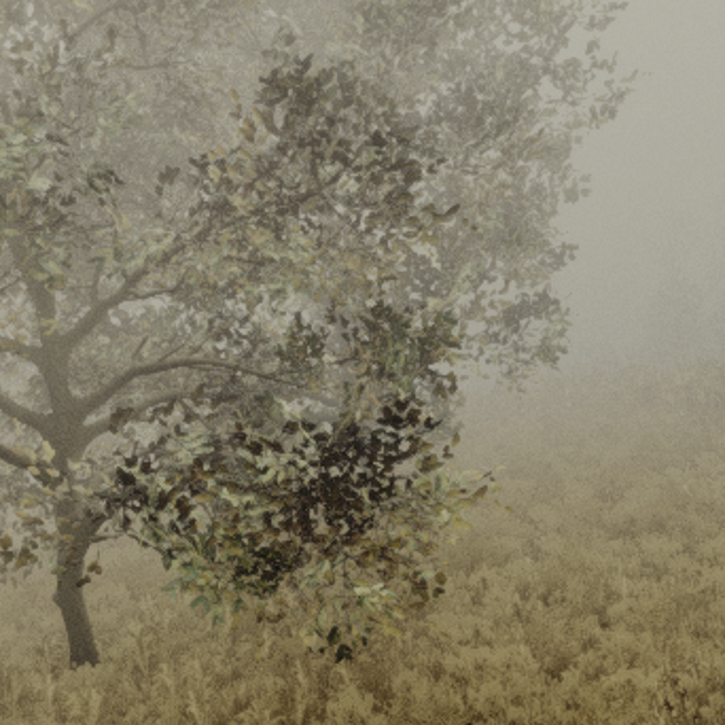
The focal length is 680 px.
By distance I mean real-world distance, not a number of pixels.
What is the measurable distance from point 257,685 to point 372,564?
7.34ft

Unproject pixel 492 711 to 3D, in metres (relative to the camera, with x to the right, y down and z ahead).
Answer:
(1.10, 3.07, 5.91)

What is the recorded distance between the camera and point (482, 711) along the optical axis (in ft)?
18.9

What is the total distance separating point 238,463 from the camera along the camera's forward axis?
9059 mm

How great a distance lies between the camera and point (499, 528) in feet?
39.9

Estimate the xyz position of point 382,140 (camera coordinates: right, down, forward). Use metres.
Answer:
(0.12, -1.88, 6.13)

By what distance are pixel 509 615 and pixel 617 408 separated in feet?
66.3

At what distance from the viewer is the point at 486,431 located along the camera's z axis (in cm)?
2543

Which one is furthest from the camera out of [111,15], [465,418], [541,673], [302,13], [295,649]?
[465,418]

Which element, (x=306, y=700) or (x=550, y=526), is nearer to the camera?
(x=306, y=700)

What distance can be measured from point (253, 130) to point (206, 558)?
3806 millimetres

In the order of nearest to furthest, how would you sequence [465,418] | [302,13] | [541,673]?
1. [541,673]
2. [302,13]
3. [465,418]

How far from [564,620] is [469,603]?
158 cm

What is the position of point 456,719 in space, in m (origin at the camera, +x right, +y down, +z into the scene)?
(0.75, 2.98, 5.55)

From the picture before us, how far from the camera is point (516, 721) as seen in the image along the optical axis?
5782 mm

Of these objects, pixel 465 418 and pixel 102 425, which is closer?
pixel 102 425

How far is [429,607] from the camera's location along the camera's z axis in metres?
8.90

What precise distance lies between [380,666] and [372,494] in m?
1.79

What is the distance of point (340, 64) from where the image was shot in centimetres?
837

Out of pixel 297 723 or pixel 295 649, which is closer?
pixel 297 723

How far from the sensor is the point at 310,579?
5899 millimetres

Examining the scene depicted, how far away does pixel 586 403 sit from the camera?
28.9 m
